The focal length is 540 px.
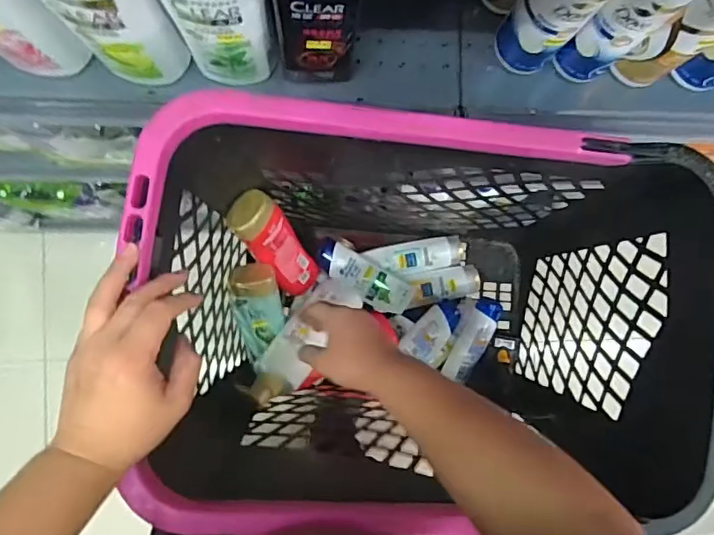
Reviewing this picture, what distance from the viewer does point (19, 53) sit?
0.509 m

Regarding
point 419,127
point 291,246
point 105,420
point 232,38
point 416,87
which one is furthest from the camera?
point 291,246

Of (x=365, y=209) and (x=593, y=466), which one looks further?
(x=365, y=209)

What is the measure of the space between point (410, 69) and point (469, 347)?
0.456 meters

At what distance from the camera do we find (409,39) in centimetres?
59.7

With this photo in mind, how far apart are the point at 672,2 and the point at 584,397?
18.81 inches

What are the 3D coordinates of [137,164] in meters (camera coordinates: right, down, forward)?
(-0.181, -0.085, 0.469)

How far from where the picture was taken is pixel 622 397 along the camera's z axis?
634mm

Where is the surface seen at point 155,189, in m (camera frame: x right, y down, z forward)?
(-0.169, -0.065, 0.476)

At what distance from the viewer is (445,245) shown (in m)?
0.899

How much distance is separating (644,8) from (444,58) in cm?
21.0

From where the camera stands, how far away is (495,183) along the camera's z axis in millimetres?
617

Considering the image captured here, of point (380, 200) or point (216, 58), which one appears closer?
point (216, 58)

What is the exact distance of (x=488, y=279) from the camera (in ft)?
3.149

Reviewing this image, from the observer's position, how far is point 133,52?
1.620 ft

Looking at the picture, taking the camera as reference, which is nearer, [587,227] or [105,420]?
[105,420]

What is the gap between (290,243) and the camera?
2.576 feet

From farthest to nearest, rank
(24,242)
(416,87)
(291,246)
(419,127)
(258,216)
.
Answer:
(24,242) > (291,246) > (258,216) > (416,87) > (419,127)

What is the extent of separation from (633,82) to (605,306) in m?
0.278

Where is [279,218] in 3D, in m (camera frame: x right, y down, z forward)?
(-0.103, -0.066, 0.744)

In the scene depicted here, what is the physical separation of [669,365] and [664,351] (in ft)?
0.054

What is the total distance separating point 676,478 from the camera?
538 millimetres

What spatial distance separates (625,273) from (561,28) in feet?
0.990
